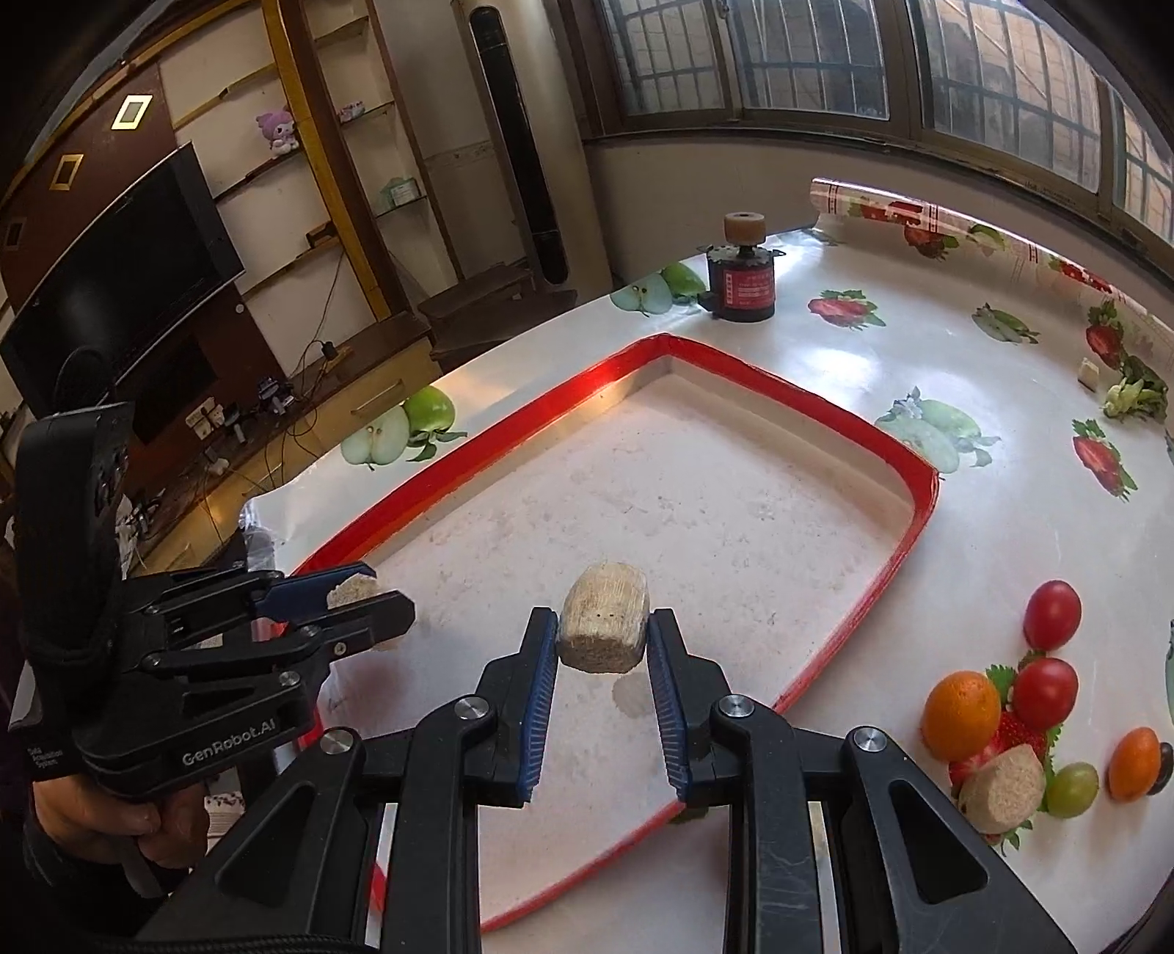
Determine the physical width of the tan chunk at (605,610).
0.023 m
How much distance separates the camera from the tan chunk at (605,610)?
0.116 m
